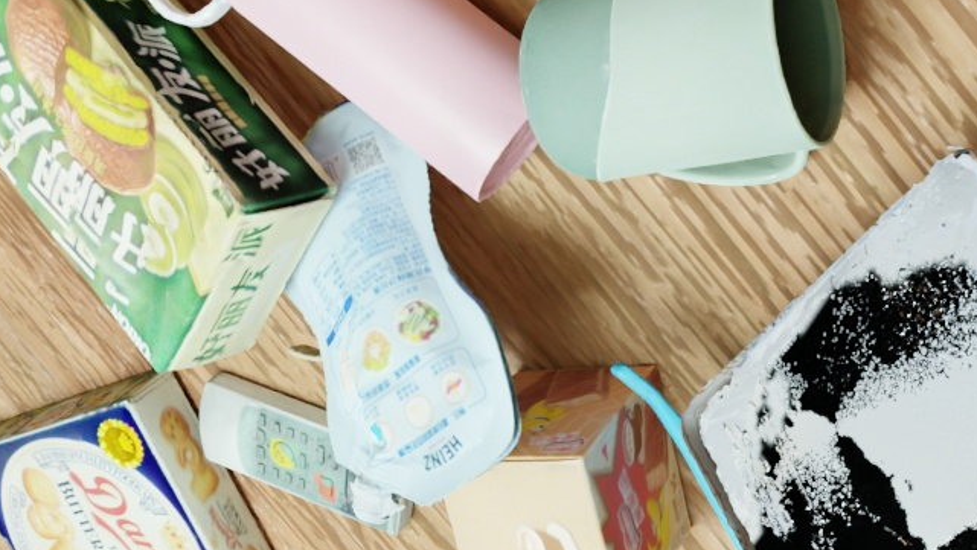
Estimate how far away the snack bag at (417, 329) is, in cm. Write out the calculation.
Opposite edges: (331, 110), (446, 498)
Physical span ≈ 18.6 cm
Span in pixels = √((446 - 331)² + (498 - 110)²) = 405 px
Focal length ≈ 1400 px
Depth = focal length · physical span / span in pixels = 1400 · 18.6 / 405 = 64.3 cm
